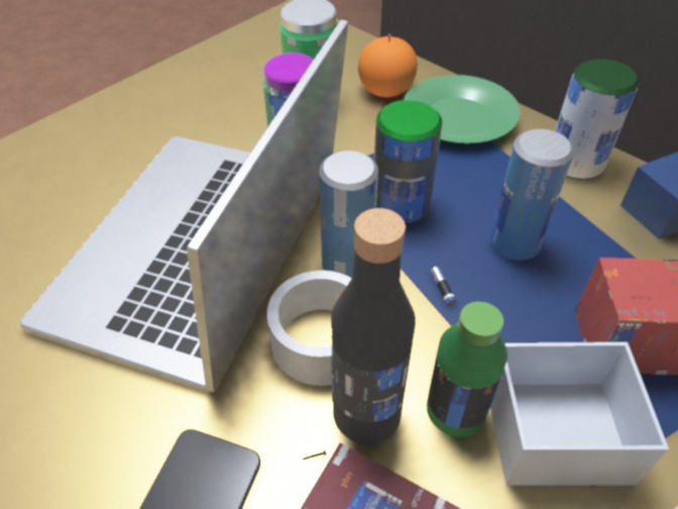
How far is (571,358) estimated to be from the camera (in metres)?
0.536

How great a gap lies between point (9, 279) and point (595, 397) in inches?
23.10

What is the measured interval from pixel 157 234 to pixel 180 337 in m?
0.142

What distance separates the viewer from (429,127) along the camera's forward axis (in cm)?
62.2

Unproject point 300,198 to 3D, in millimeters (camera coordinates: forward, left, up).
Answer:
(641, 40, 57)

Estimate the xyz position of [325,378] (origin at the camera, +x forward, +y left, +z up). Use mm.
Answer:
(561, 12, -110)

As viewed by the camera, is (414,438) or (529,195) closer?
(414,438)

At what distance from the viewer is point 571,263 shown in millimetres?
667

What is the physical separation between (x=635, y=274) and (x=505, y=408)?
16.8cm

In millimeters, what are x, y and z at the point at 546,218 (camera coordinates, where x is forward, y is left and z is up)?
(624, -201, 35)

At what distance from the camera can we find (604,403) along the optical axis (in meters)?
0.556

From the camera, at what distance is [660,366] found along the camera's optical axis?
568mm

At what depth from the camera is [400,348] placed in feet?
1.430

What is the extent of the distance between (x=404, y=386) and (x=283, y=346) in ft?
0.378

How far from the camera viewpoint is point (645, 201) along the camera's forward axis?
68.9 centimetres

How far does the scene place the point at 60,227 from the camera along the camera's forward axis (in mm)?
703

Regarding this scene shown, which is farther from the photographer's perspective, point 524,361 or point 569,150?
point 569,150

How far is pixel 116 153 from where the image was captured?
792mm

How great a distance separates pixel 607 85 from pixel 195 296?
48.7cm

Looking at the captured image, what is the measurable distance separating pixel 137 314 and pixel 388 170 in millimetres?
289
